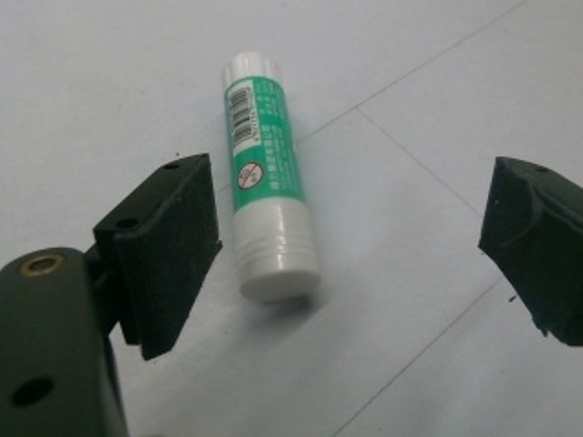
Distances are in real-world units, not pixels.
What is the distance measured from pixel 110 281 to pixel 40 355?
0.022 m

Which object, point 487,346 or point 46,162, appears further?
point 46,162

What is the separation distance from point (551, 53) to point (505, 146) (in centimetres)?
6.7

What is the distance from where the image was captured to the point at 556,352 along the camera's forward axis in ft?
0.386

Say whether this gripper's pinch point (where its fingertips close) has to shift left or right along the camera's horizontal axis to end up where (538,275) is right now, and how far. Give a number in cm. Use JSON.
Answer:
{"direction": "right", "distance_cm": 4.0}

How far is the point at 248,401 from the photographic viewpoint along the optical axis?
0.393ft

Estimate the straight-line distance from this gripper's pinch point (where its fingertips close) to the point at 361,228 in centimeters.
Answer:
4.0

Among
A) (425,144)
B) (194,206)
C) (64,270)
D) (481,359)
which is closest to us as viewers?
(64,270)

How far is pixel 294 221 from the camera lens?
0.402 ft

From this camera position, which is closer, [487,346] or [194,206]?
[194,206]

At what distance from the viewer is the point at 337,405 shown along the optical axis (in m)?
0.117

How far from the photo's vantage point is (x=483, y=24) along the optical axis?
19.4 centimetres

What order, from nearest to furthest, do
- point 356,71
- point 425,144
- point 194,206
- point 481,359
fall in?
point 194,206 < point 481,359 < point 425,144 < point 356,71

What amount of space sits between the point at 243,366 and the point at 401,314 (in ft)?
0.175

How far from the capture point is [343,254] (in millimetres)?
140

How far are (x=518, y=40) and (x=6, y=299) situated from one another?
22.3cm

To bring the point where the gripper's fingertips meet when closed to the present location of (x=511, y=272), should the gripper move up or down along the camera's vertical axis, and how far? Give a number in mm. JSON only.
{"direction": "down", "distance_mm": 18}

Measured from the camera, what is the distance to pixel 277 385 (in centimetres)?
12.1

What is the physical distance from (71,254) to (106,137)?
11.2cm

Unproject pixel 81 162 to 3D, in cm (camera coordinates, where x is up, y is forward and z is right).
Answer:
(2.3, 16.9, -8.6)

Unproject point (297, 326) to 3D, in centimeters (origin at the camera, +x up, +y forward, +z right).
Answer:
(-3.5, 12.9, 0.2)

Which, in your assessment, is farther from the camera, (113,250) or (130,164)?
(130,164)

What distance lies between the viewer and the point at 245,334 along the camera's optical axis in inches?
5.11

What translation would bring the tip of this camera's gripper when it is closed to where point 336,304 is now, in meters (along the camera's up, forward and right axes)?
(-0.033, 0.025, 0.001)

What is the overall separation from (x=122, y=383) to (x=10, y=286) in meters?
0.068

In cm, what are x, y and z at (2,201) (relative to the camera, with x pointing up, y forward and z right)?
(0.7, 16.2, -11.1)

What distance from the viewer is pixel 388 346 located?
0.123 meters
